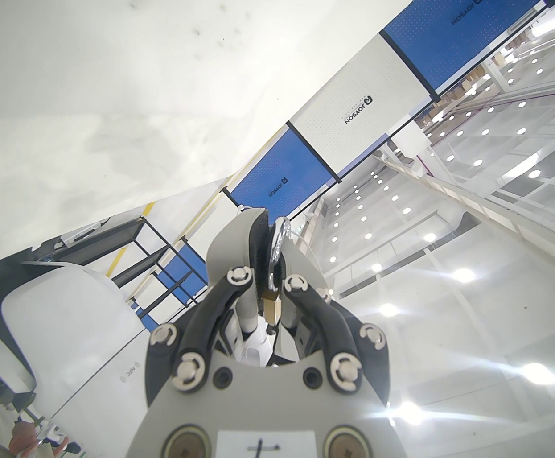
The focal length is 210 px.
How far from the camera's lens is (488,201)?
612.2 centimetres

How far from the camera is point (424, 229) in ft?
27.818

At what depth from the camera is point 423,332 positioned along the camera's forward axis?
6.394m

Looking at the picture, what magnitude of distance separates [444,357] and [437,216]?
5162 mm

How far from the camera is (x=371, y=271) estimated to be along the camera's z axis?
9036 millimetres

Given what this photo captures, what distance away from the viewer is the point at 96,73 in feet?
0.397

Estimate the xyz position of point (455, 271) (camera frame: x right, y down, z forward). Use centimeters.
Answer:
(571.0, 135.9, 672.0)

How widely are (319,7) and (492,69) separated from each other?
13341 millimetres

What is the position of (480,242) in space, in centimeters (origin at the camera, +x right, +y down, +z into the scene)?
(639.6, 42.1, 653.0)

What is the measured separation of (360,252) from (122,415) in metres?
10.310

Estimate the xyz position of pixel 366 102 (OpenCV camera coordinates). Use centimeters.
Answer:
(104.1, -148.0, 248.6)

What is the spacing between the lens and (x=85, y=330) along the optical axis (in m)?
0.359

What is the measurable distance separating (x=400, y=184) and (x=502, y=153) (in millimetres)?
3874

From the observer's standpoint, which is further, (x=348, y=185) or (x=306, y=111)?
(x=348, y=185)

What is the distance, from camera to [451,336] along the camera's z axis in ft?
19.020

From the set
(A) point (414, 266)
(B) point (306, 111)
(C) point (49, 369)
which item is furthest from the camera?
(A) point (414, 266)

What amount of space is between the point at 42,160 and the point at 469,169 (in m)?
11.005

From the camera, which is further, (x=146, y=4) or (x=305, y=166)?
(x=305, y=166)

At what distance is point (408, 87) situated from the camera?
229.0 centimetres

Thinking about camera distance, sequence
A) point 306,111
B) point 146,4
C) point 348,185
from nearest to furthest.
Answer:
point 146,4 < point 306,111 < point 348,185

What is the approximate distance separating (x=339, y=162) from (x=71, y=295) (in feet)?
9.654

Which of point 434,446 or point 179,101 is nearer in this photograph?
point 179,101

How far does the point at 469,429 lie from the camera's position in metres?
4.438
